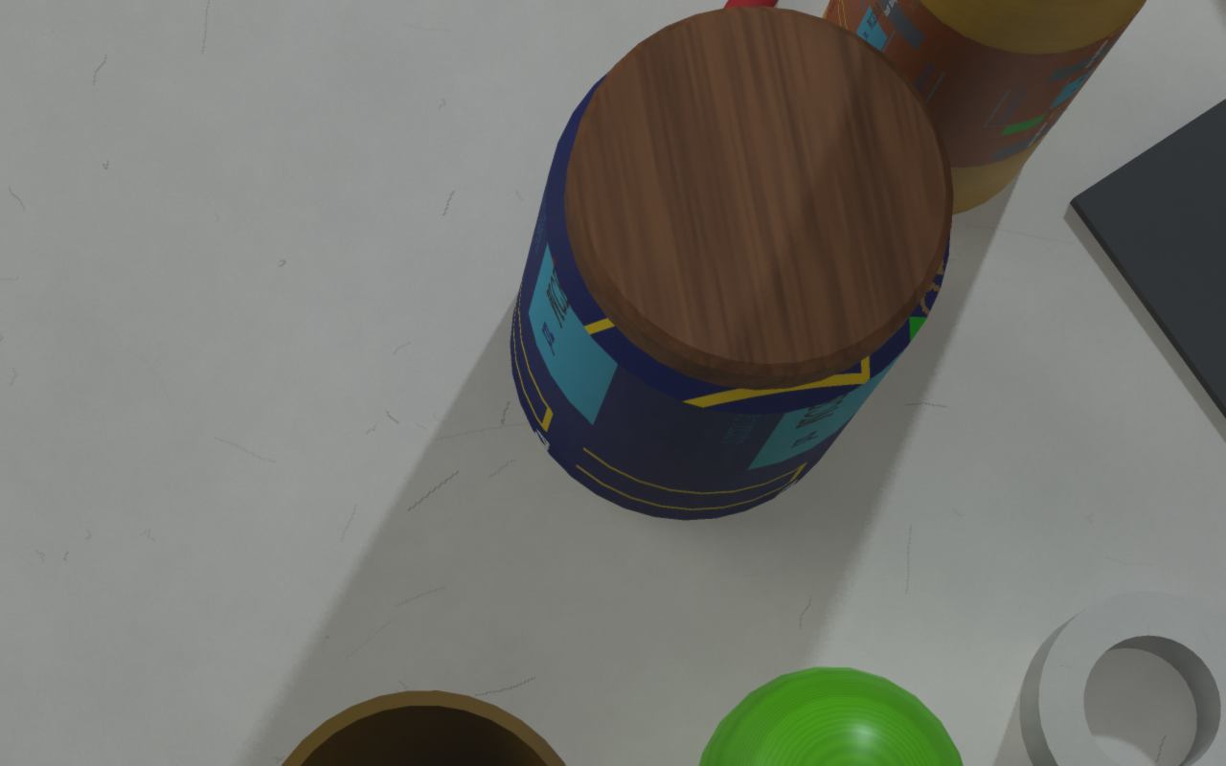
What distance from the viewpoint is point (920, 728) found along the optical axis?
64.3 cm

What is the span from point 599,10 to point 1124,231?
5.44 inches

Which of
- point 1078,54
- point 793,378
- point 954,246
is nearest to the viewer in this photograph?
point 793,378

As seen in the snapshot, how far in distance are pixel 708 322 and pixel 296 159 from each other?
17.2 centimetres

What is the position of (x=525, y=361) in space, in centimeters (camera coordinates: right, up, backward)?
(-2.0, 0.5, -66.9)

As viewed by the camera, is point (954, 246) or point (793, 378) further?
point (954, 246)

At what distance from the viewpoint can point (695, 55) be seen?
0.58 metres

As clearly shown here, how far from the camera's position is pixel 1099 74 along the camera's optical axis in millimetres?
736

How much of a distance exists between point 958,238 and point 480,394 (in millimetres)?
122

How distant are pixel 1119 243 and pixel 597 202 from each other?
0.19 meters

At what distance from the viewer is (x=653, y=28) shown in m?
0.73

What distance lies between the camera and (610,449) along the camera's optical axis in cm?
64.9

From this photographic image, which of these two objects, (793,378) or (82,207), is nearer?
(793,378)

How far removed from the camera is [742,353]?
0.57 metres

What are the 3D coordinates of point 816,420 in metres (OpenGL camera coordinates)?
(0.041, -0.008, -0.609)

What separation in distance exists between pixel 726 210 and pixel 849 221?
0.02 m

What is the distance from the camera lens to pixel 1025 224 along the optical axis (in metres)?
0.72

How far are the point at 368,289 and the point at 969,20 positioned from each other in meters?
0.17

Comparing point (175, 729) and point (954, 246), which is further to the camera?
point (954, 246)

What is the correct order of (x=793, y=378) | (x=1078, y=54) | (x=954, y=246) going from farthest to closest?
(x=954, y=246)
(x=1078, y=54)
(x=793, y=378)

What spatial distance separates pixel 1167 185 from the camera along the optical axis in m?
0.73

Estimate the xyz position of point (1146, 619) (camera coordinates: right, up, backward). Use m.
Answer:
(0.122, -0.054, -0.684)

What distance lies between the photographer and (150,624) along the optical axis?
0.68 metres
